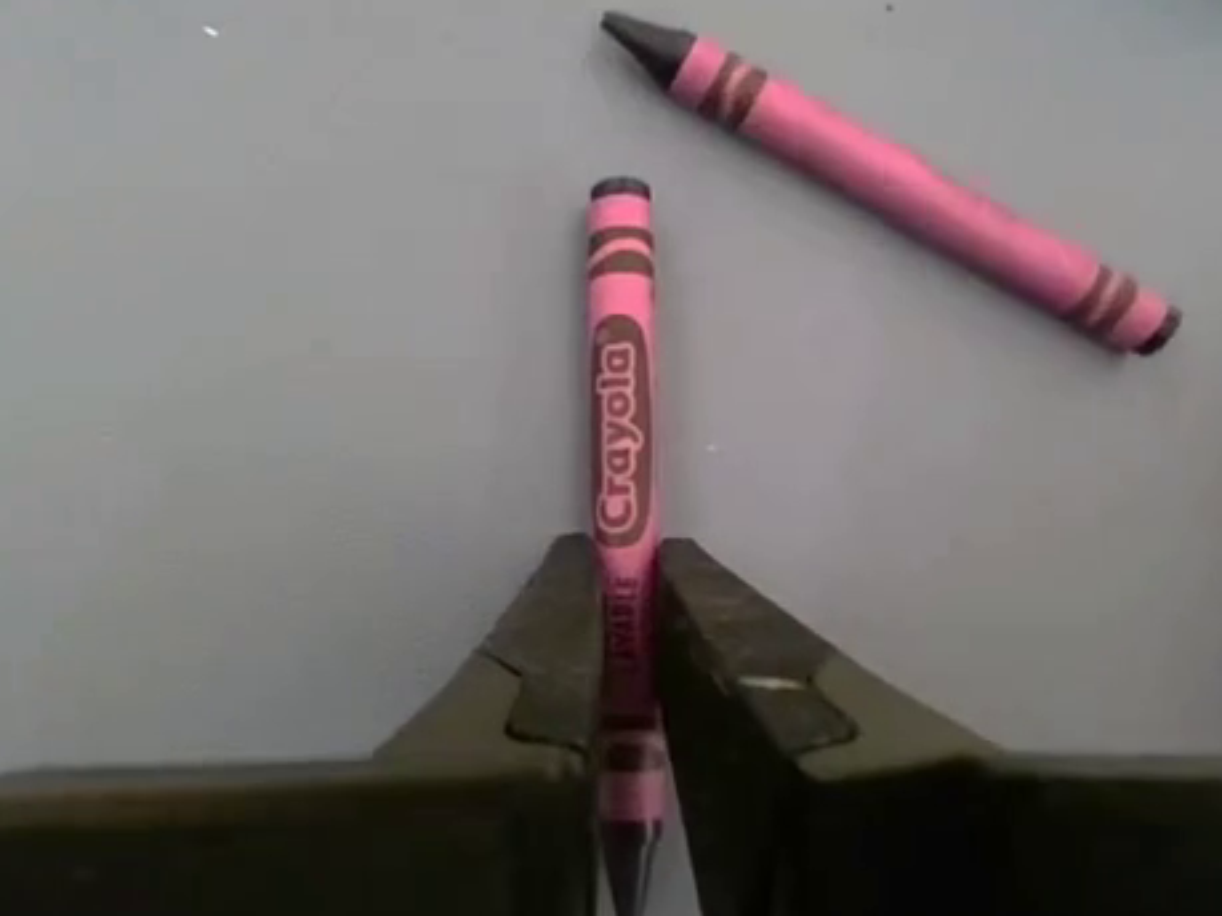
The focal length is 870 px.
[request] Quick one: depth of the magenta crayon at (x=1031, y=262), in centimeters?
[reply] 10.7 cm
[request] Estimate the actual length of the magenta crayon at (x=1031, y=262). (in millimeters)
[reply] 81 mm
